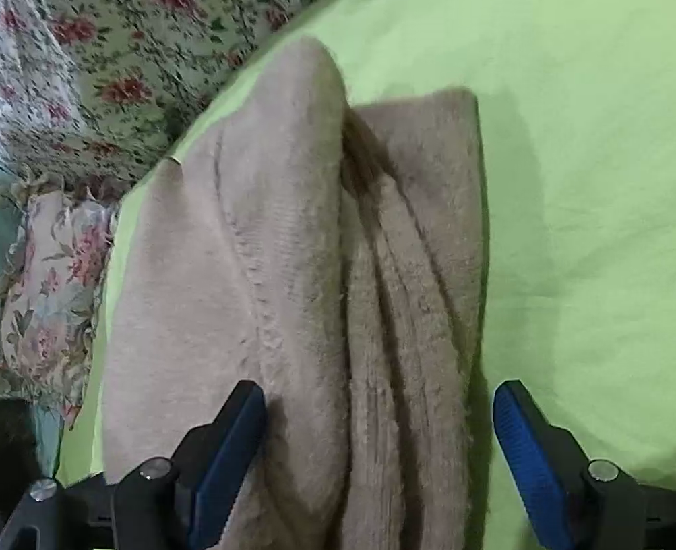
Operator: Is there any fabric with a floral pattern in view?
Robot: Yes, there is floral-patterned fabric on the left side.
Operator: If you measured straight from the garment @ (327, 349) to the point at (418, 361) with a ruler, what would you get? Tell me briefly.
Robot: About 2.5 centimetres apart.
Operator: How far away from the viewer does the point at (235, 76) sit? Tell me briefly.
Robot: 34.6 centimetres, roughly.
Operator: Out of the garment @ (327, 349) and the point at (42, 303), which is closer in? Tell me briefly.
Robot: I'd say the garment @ (327, 349).
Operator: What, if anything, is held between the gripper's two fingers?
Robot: The gripper doesn't appear to be holding anything, as its fingers are open.
Operator: Tell me the distance from the viewpoint to the point at (363, 218). Tell me briefly.
Robot: 12.8 centimetres from the camera.
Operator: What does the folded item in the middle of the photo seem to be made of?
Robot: It seems to be made of soft knitted fabric.
